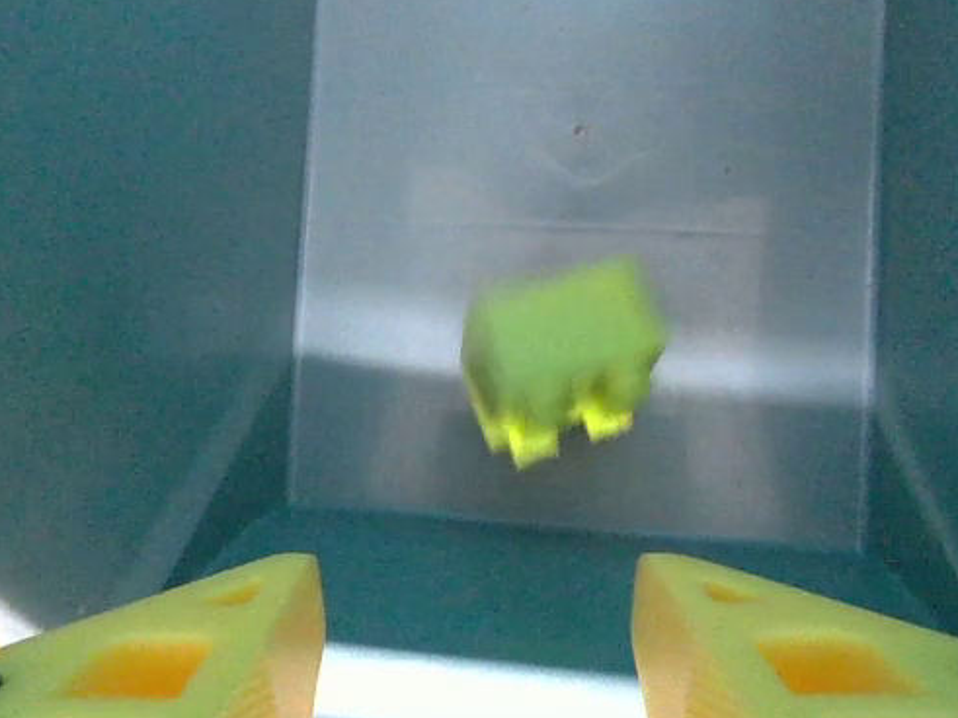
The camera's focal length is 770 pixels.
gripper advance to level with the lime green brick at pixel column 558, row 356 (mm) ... 56
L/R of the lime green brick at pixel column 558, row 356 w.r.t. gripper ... right
